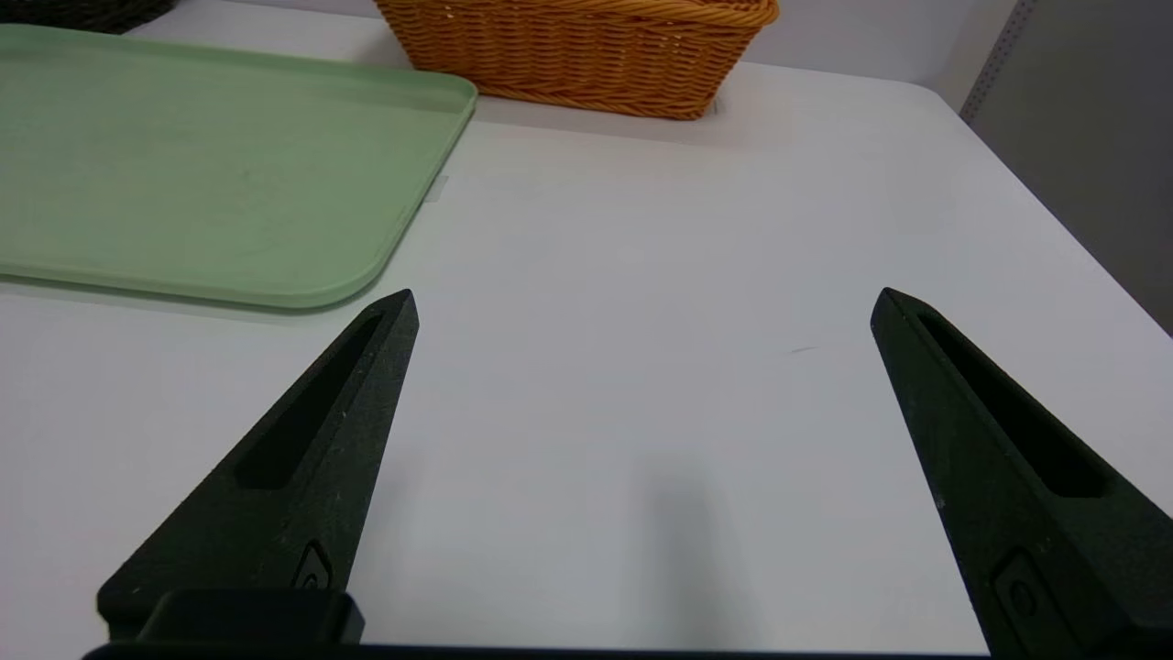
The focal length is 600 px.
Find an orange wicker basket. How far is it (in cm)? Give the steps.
Position in the image: (620, 56)
Edges: (411, 59), (737, 59)
Apparent size = 737 - 411 = 326 px
Physical size ~ 24.0 cm
Distance from the camera = focal length * physical size / apparent size = 600 * 24.0 / 326 = 44.2 cm
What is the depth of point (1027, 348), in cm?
28.8
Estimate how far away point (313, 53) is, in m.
0.496
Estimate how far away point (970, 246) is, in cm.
35.7
